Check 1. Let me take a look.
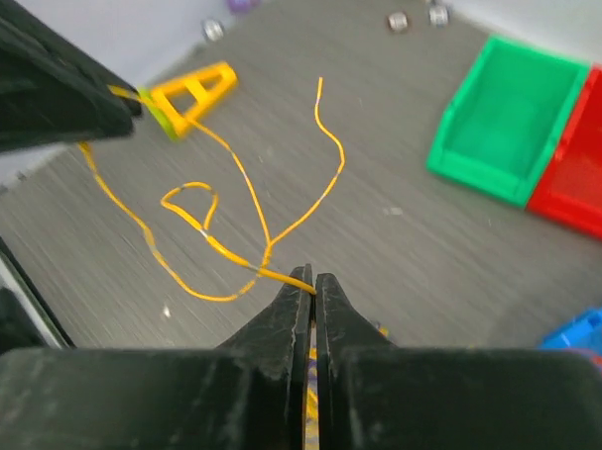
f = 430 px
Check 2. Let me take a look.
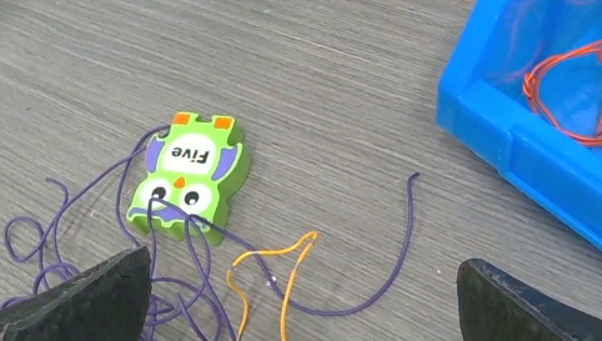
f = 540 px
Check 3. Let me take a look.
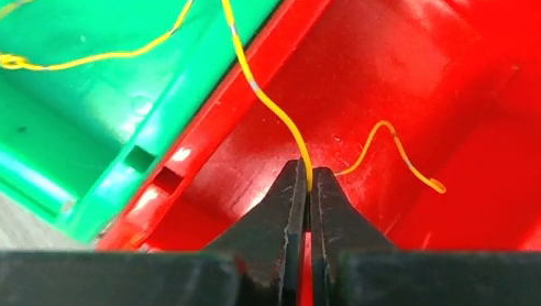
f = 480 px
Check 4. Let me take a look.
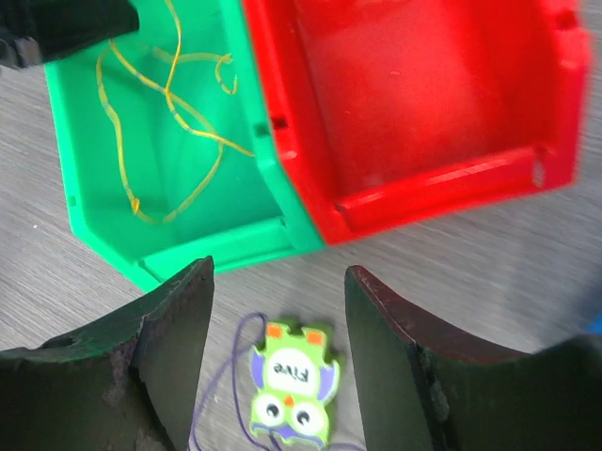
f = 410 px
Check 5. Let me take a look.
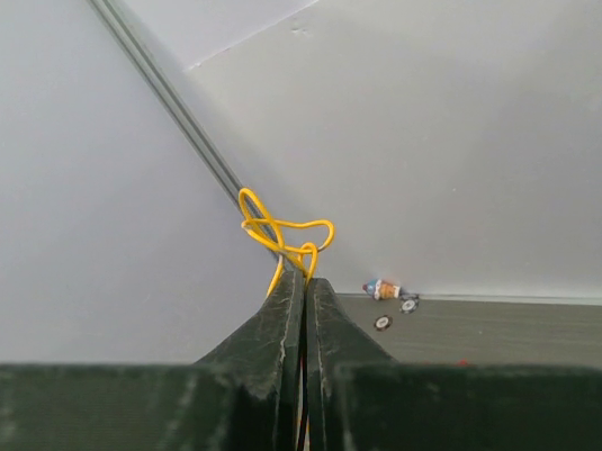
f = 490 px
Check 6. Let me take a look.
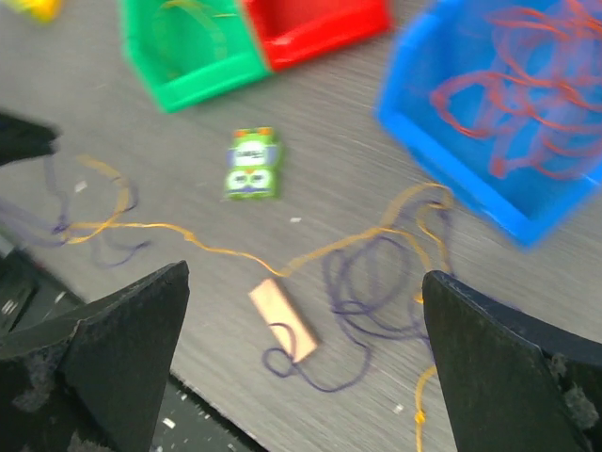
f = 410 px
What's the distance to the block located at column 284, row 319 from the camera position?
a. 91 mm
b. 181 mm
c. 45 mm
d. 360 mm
d.
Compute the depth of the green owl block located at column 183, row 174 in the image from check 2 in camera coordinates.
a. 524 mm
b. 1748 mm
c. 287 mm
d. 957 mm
c.
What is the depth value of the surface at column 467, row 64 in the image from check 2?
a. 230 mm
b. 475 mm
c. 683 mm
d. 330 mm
a.
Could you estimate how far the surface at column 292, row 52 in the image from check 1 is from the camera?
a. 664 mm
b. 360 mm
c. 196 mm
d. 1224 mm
a.
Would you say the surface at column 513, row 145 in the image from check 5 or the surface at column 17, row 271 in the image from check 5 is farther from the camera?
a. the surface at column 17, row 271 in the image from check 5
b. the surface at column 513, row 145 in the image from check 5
a.
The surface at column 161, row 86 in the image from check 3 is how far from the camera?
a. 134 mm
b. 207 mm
b.
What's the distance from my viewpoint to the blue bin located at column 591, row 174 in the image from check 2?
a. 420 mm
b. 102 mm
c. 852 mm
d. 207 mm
d.
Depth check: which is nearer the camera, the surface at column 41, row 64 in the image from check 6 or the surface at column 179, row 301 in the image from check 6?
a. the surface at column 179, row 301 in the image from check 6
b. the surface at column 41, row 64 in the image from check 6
a.
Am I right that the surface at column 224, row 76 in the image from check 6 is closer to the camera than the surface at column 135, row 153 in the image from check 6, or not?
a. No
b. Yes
b.
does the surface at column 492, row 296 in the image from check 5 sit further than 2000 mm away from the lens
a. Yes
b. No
b.
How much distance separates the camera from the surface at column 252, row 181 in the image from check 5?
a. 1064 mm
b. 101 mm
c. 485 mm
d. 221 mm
a.
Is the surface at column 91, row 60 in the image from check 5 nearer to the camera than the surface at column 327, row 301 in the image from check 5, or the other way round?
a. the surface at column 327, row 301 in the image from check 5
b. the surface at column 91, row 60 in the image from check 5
a.
